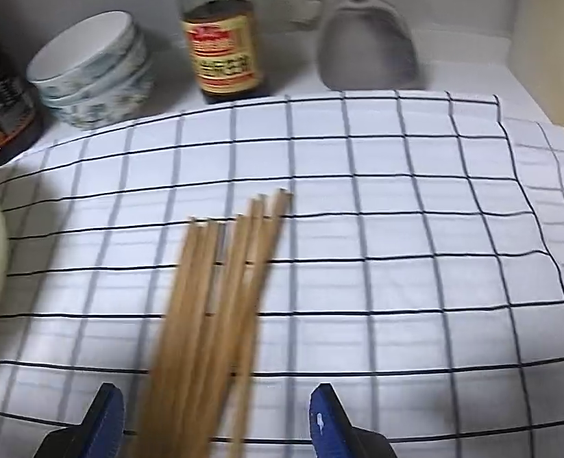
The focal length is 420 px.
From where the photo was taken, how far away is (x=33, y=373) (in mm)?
235

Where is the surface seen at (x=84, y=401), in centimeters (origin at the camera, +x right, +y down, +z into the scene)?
(-12.0, 10.4, 22.2)

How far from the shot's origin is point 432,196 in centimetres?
30.5

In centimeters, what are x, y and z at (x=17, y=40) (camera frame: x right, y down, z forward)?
(-29.8, -24.2, 39.6)

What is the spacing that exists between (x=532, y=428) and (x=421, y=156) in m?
0.218

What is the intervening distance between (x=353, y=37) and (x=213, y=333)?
27.6cm

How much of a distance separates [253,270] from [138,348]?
0.090 metres

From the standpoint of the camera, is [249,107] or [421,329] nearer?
[421,329]

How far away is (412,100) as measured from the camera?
34.4 centimetres

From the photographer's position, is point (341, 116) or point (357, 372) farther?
point (341, 116)

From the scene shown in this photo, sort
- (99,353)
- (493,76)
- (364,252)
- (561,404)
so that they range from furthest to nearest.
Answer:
1. (493,76)
2. (364,252)
3. (99,353)
4. (561,404)

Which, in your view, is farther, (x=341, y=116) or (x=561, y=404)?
(x=341, y=116)

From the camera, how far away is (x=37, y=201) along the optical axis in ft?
1.120

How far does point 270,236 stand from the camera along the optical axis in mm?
291

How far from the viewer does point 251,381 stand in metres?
0.226

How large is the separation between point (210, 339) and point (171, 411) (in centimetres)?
4.9

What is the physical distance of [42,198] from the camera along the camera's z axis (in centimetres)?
34.2

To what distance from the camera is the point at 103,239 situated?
30.5 cm

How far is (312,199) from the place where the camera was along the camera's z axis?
312 millimetres

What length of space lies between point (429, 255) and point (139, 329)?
19.7cm

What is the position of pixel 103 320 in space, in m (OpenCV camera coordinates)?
(-0.119, 0.059, 0.260)

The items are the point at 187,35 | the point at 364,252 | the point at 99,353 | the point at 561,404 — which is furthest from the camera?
the point at 187,35

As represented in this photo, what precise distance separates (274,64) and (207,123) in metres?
0.136
